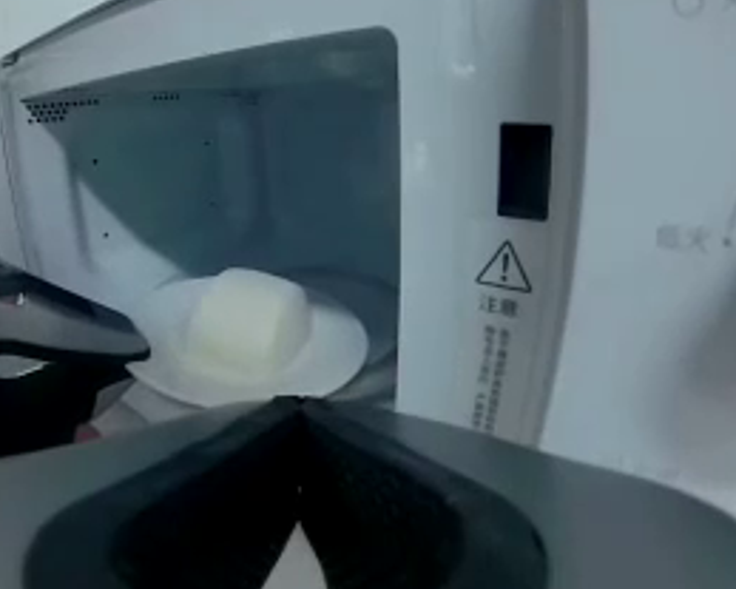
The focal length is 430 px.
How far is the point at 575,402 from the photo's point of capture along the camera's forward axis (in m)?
0.075

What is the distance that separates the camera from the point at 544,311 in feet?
0.331

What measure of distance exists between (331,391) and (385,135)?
22.8 centimetres

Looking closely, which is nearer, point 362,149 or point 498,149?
point 498,149

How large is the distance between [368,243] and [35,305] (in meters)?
0.289

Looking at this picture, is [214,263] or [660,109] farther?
[214,263]

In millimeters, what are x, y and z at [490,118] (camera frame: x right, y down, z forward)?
(28, -38, 89)

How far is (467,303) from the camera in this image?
111 millimetres

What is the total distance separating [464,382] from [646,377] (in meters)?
0.060

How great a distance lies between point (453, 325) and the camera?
0.381 ft

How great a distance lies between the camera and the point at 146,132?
31.5 cm

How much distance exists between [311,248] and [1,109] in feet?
0.999

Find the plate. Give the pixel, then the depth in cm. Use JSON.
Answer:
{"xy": [336, 359], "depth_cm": 24.8}

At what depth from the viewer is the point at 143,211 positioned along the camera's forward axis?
0.343 meters

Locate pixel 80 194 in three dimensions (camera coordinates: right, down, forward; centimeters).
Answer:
(-22.2, -6.8, 28.3)

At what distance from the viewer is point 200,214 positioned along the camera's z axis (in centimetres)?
39.8

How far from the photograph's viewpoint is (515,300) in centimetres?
10.4

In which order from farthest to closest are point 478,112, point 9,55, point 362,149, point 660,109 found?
point 362,149 → point 9,55 → point 478,112 → point 660,109
